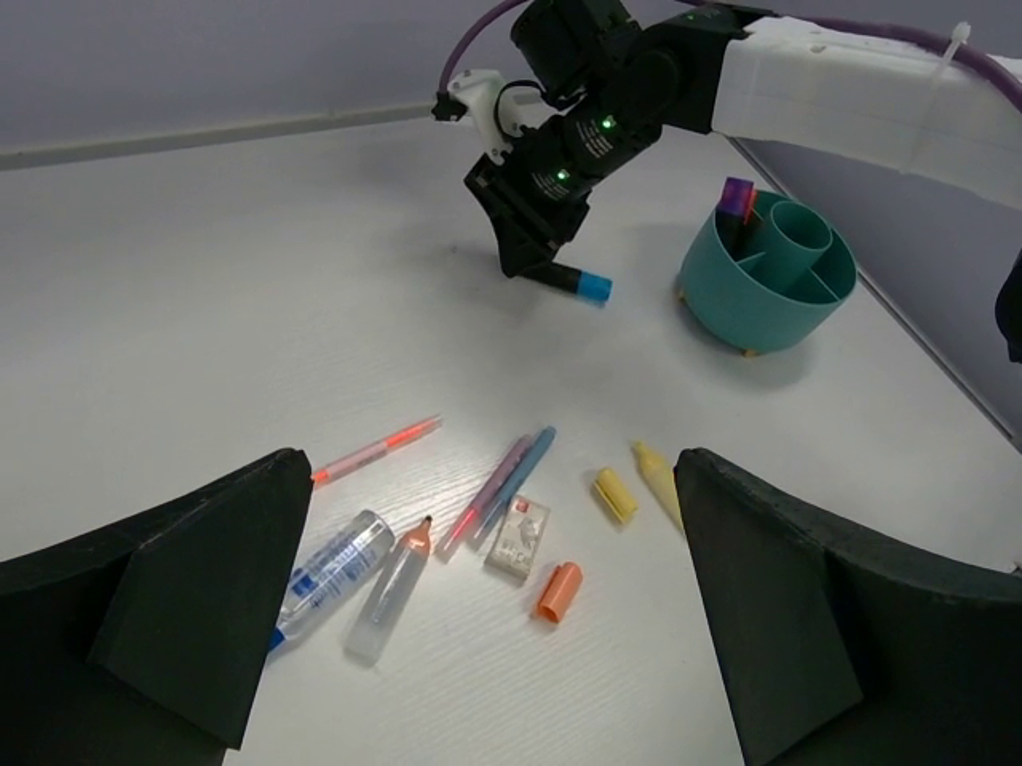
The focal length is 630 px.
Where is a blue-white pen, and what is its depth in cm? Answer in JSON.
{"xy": [545, 438], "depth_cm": 50.1}
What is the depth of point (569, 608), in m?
0.440
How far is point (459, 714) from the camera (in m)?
0.387
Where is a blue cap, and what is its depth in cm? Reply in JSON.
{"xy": [594, 288], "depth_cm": 59.7}
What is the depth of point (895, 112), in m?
0.321
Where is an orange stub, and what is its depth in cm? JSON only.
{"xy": [559, 594], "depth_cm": 42.6}
